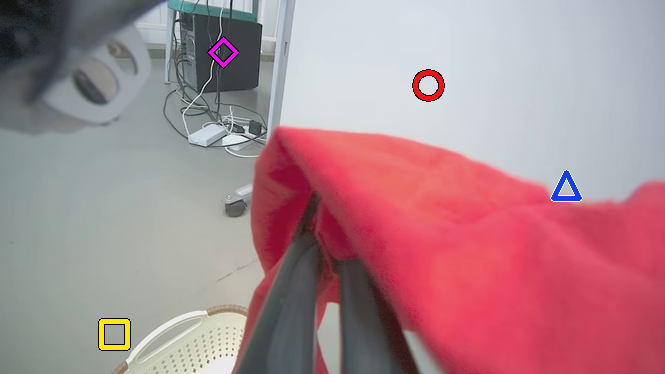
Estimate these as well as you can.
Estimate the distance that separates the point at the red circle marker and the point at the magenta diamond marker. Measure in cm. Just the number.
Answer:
148.9
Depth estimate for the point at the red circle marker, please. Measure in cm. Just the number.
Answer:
50.5
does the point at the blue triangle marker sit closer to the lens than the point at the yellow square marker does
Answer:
Yes.
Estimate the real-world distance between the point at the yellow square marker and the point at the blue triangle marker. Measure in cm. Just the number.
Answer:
88.2
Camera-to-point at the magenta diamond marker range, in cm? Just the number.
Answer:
155.3
